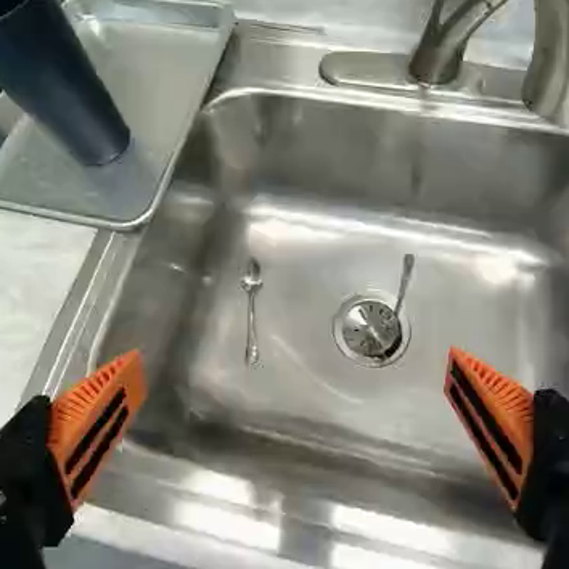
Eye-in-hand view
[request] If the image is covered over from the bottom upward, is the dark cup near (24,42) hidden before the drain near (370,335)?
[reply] No
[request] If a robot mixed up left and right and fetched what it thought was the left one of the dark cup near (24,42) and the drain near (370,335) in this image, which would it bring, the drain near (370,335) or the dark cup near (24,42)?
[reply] The drain
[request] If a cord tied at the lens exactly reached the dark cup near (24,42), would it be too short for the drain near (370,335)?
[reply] Yes
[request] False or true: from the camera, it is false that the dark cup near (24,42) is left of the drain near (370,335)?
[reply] False
